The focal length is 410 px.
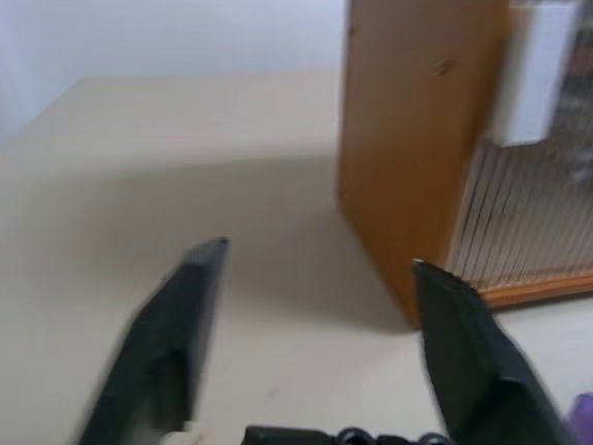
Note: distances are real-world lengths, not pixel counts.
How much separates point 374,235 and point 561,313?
110 mm

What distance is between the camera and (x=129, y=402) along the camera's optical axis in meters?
0.060

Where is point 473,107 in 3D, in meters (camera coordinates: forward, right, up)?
(0.143, 0.063, 0.041)

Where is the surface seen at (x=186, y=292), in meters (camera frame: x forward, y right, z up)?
(0.079, -0.021, -0.014)

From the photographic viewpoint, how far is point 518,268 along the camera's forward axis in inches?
7.87

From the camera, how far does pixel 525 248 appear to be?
19.3 centimetres

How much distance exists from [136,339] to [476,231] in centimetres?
15.2

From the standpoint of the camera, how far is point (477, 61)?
0.450ft

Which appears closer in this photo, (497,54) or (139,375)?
(139,375)

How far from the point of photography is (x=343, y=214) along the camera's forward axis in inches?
11.85

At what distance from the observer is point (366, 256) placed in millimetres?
259

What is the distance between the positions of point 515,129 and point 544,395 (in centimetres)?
9.9

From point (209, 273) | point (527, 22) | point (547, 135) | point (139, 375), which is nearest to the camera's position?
point (139, 375)

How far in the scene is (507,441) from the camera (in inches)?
2.80

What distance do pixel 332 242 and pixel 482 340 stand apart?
198 mm

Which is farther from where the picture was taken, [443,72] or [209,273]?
[443,72]

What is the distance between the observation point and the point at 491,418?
0.240 ft

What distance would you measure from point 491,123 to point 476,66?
0.068 ft

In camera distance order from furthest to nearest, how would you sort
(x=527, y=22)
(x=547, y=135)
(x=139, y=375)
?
(x=547, y=135) → (x=527, y=22) → (x=139, y=375)

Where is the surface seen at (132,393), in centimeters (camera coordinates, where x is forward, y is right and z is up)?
(6.1, -2.5, -2.6)

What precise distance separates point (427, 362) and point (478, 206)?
0.096m

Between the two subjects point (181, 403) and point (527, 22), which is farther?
point (527, 22)

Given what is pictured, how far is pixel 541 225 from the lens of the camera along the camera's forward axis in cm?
18.8
